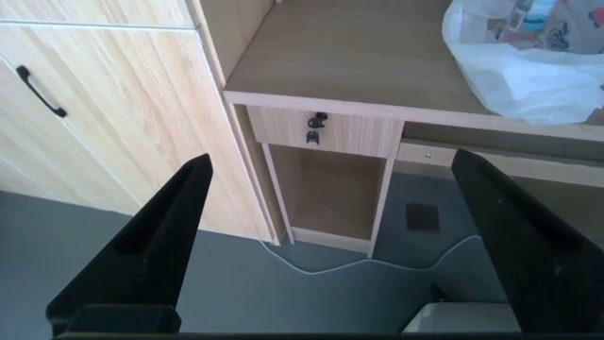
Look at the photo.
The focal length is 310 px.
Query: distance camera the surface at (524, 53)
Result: 0.418 metres
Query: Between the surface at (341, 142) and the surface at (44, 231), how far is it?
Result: 1.269 metres
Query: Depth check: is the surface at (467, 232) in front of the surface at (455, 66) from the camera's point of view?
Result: no
